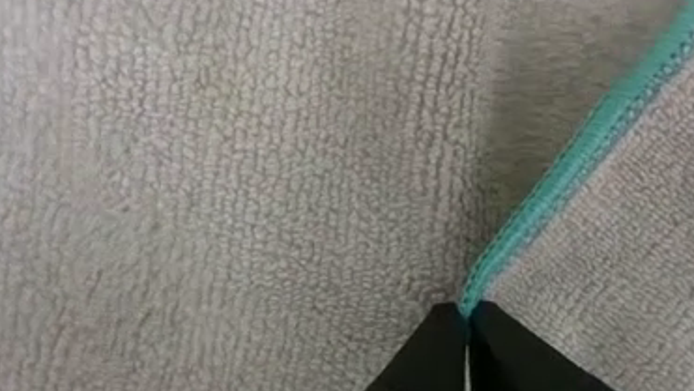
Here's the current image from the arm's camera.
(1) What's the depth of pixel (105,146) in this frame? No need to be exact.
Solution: 11 centimeters.
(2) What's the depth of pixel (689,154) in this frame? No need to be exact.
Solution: 11 centimeters.
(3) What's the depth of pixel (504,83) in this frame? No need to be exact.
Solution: 11 centimeters.
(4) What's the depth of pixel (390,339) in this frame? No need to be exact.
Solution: 11 centimeters.
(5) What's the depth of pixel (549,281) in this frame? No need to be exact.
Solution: 11 centimeters.
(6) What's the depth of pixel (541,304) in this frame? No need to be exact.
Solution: 11 centimeters.
